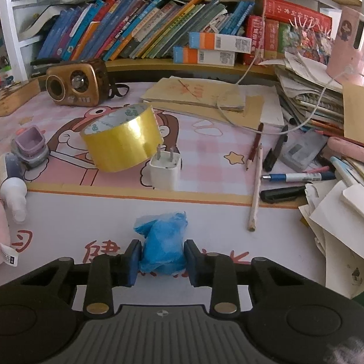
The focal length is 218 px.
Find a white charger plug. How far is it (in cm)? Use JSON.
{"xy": [165, 171], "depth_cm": 20.0}
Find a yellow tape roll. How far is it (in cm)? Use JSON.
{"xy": [120, 140], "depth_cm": 19.1}
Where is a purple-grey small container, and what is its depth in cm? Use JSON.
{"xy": [29, 145], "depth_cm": 23.5}
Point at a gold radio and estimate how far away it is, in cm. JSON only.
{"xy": [76, 83], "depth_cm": 33.2}
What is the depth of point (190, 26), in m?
0.412
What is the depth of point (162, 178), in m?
0.206
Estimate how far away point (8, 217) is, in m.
0.194
